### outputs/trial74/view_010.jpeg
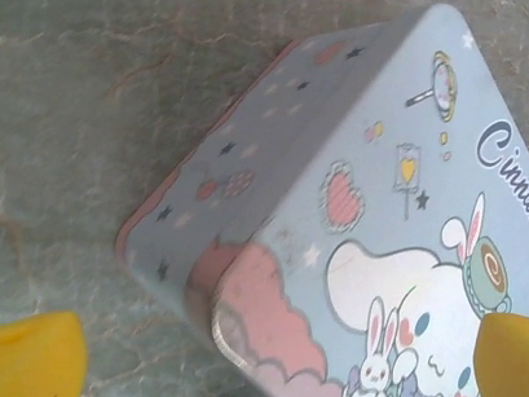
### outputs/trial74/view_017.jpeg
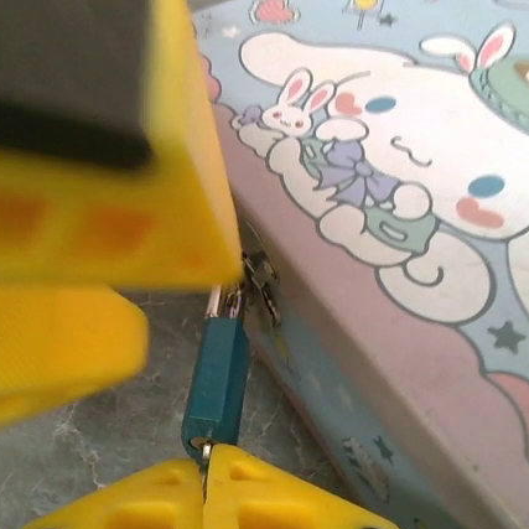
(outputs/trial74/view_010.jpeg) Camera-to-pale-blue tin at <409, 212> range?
About 157 mm

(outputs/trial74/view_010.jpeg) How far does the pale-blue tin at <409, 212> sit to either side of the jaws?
Right by 40 mm

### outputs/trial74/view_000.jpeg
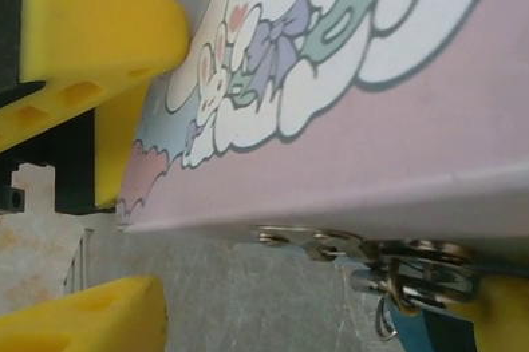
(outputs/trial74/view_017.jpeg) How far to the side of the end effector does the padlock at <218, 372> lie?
Right by 2 mm

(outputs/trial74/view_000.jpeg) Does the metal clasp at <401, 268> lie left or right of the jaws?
Right

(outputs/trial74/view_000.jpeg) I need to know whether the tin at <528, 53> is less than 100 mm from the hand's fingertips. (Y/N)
Y

